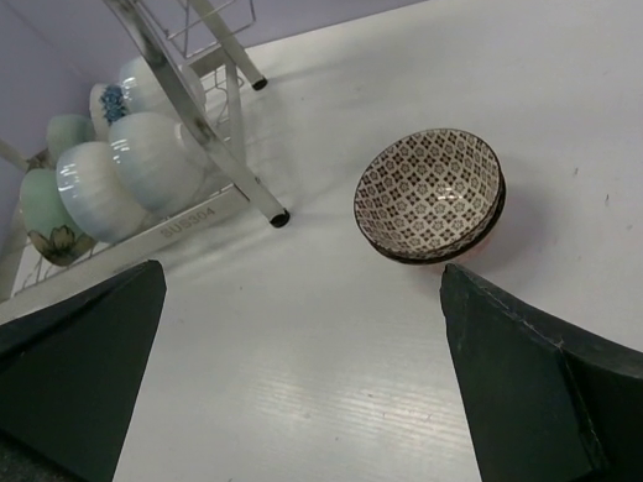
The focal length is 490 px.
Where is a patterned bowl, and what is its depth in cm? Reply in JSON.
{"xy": [432, 194], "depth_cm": 42.8}
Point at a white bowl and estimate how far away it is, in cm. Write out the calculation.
Position in the image: (102, 207)
Edge pixels: (72, 149), (122, 238)
Span in the image = sqrt((122 - 72)**2 + (238 - 149)**2) = 102 px
True span ~ 11.0 cm
Depth = focal length * true span / span in the image = 490 * 11.0 / 102 = 52.8 cm
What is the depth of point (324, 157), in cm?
55.8
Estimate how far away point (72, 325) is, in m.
0.097
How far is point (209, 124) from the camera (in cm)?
43.7
